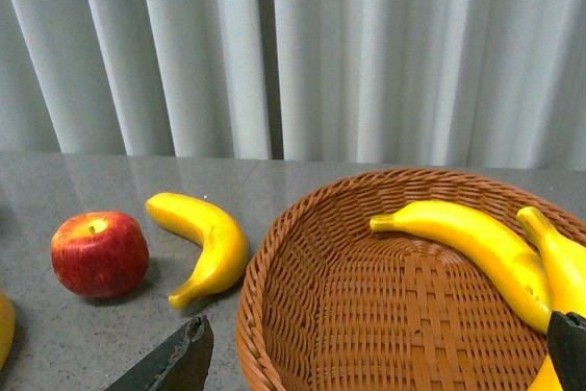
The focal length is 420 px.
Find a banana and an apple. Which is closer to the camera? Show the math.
Banana: pixel (190, 218), depth ≈ 39.8 cm
Apple: pixel (100, 257), depth ≈ 31.8 cm
Comparison: 31.8 < 39.8
Closer: apple
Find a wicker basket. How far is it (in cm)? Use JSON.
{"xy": [387, 359], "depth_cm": 28.1}
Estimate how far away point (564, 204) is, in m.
0.512
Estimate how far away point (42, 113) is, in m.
0.652
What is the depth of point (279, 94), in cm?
60.9
